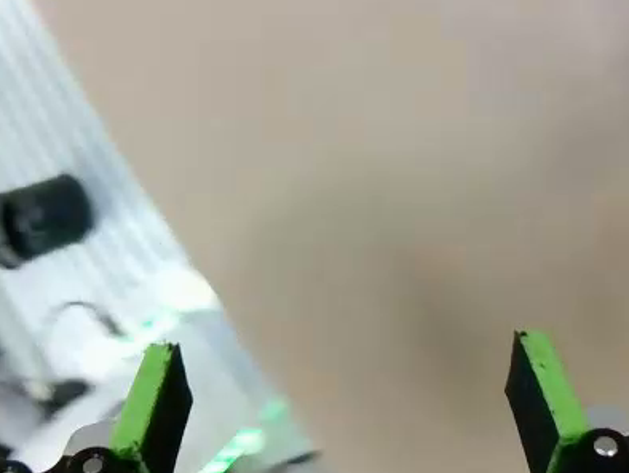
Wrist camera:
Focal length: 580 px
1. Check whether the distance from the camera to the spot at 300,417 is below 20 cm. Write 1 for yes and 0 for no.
0
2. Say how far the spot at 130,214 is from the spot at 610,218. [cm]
45.6 cm
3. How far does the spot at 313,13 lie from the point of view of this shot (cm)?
30.8 cm
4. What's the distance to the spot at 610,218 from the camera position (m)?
0.279 m
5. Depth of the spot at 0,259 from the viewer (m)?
0.541 m
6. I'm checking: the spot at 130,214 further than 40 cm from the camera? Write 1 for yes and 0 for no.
1
